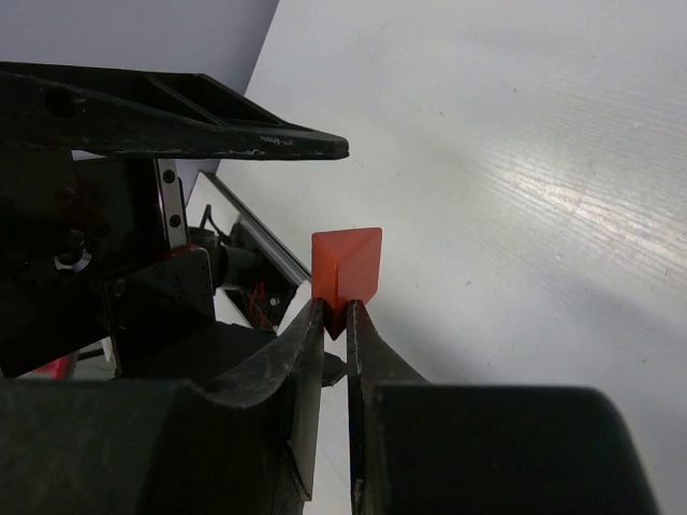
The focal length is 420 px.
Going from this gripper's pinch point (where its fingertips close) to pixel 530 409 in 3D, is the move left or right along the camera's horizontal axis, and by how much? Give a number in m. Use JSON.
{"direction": "right", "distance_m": 0.020}

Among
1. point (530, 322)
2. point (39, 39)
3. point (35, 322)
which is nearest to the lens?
point (35, 322)

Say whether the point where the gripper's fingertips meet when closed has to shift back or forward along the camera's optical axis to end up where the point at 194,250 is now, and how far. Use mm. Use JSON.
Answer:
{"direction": "forward", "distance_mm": 46}

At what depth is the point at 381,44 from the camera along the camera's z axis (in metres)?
0.508

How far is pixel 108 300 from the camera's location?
6.50 inches

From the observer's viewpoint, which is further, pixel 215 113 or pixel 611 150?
pixel 611 150

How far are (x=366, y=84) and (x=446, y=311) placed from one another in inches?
11.76

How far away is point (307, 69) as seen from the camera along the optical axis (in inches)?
24.10

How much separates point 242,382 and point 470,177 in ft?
1.186

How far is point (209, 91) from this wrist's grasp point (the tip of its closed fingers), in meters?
0.099

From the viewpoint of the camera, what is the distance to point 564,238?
0.332m

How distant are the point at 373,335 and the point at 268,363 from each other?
0.029m

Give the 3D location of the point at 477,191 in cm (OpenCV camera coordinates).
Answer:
(11.6, -5.9, 39.2)

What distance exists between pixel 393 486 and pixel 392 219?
439 mm

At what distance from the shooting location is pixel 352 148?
0.523 metres

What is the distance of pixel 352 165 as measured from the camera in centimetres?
51.9

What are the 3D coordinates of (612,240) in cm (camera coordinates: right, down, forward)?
(19.1, -1.0, 30.7)

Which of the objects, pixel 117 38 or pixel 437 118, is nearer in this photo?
pixel 437 118

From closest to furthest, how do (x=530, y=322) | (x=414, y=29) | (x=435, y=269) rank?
1. (x=530, y=322)
2. (x=435, y=269)
3. (x=414, y=29)

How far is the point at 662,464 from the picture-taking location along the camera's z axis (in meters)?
0.271

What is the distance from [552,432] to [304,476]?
0.062 meters

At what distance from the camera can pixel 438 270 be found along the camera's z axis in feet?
1.354

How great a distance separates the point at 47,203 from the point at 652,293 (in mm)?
345

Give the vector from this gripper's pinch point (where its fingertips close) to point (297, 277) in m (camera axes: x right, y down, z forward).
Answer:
(-0.067, 0.011, 0.409)

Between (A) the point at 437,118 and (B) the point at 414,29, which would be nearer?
(A) the point at 437,118

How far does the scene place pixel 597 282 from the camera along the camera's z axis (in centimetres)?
31.1

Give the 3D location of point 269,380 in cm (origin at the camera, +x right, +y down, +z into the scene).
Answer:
(-1.5, 2.3, 7.8)
